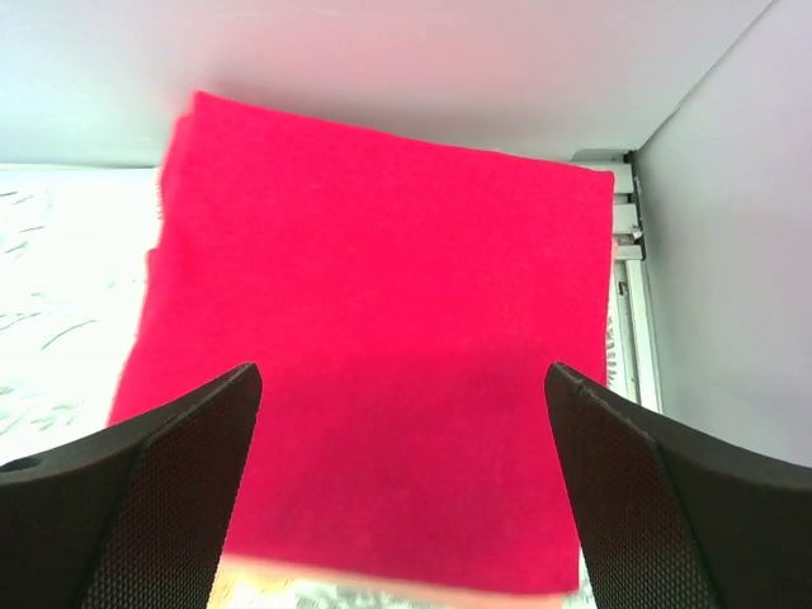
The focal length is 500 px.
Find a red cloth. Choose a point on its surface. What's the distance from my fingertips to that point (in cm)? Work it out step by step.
Where the fingertips would meet: pixel (401, 374), depth ≈ 14.9 cm
Red cloth: pixel (404, 282), depth ≈ 26.2 cm
Ahead = object depth − fingertip depth = 26.2 − 14.9 = 11.3 cm
Right of the fingertips ≈ 0.0 cm
Down from the fingertips ≈ -3.4 cm
Total distance = √(ahead² + right² + down²) = √(11.3² + 0.0² + (-3.4)²) = 11.8 cm
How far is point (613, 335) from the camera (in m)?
0.312
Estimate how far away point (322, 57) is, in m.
0.240
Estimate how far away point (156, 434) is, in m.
0.090
